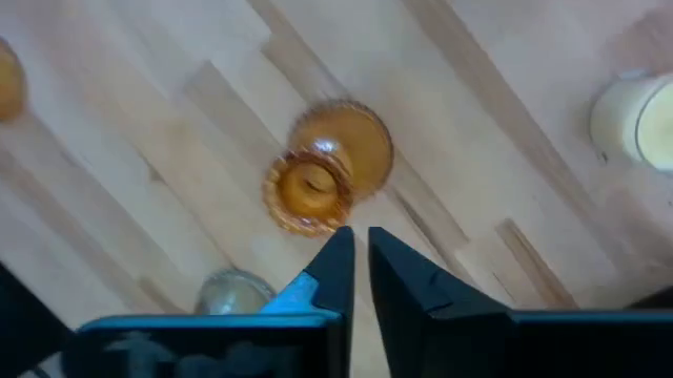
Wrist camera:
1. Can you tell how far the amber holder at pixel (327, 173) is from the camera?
14.0 centimeters
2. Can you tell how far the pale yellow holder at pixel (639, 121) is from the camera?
15.9 centimeters
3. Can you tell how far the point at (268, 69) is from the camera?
21.7 centimeters
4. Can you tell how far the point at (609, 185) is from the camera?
20.0 centimeters
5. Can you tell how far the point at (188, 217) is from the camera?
25.8 centimeters
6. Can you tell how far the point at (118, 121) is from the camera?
24.5 centimeters
